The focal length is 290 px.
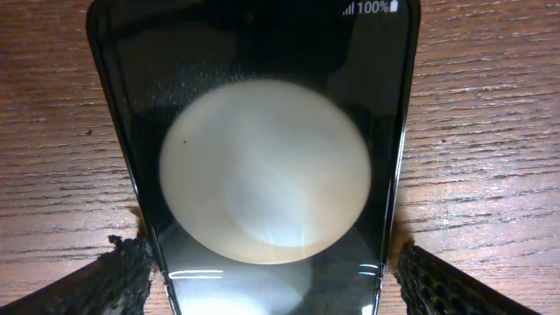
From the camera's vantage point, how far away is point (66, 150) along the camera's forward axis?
79mm

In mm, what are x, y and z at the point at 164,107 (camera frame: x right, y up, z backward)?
(-29, 13, -70)

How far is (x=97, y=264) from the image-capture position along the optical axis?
7.2cm

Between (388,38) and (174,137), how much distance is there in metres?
0.057

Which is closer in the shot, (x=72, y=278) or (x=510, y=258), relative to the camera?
(x=72, y=278)

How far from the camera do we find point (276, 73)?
0.067 meters

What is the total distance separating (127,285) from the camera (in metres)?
0.081

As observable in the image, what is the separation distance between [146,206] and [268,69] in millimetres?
53

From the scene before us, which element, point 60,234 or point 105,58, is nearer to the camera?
point 105,58

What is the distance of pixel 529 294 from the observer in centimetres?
10.1

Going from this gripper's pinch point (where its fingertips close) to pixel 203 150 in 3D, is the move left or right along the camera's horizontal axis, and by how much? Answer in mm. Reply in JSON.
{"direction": "left", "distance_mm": 19}

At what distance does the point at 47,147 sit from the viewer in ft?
0.259

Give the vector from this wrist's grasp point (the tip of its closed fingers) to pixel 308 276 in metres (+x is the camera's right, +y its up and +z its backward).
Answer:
(0.010, -0.005, 0.004)

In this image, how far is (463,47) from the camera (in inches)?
2.64

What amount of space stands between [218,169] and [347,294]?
62mm

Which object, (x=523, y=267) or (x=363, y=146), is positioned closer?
(x=363, y=146)

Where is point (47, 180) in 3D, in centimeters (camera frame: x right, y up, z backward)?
(-6.9, -0.7, -8.3)

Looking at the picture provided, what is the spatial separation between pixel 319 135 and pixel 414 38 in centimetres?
3.1

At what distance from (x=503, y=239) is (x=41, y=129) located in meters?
0.142

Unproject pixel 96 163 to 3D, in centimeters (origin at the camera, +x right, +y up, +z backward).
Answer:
(-5.3, -0.2, -8.1)

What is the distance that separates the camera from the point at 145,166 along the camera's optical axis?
0.253ft

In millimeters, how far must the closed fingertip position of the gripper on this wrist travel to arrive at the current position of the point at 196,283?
28

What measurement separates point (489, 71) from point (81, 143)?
0.109 m

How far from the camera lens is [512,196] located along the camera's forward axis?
0.274 feet
